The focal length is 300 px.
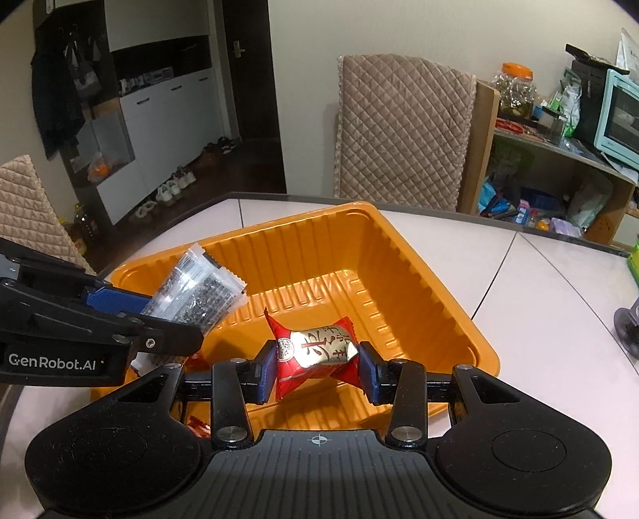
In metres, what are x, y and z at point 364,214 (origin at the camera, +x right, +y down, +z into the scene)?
(0.044, -0.060, 0.290)

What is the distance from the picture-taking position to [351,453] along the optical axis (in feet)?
0.17

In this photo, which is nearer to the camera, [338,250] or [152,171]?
[338,250]

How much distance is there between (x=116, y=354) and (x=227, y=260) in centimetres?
19.2

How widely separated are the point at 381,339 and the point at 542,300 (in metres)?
0.21

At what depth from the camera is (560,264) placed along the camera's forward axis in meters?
0.32

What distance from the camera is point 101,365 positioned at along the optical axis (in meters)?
0.08

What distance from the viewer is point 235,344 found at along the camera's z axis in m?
0.26

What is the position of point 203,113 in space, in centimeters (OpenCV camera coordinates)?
(-107.4, -150.1, 230.8)

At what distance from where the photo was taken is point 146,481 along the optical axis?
37 millimetres

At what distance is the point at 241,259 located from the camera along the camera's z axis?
11.02 inches

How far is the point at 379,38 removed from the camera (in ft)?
2.65

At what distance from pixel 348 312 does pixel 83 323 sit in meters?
0.23

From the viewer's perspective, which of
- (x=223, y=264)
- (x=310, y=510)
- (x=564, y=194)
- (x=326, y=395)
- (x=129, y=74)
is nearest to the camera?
(x=310, y=510)

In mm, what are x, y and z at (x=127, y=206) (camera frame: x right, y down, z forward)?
(-1390, -499, 1791)

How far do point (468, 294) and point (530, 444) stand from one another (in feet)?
0.90

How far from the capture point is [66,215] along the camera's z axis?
1482 mm

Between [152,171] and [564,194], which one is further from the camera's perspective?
[152,171]

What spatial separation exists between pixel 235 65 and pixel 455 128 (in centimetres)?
253.1

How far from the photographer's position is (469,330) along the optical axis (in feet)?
0.60

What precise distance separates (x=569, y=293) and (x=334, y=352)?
1.133 feet

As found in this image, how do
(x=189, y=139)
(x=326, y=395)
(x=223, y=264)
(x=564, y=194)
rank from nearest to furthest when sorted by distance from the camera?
1. (x=326, y=395)
2. (x=223, y=264)
3. (x=564, y=194)
4. (x=189, y=139)

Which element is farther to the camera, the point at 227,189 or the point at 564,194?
the point at 227,189
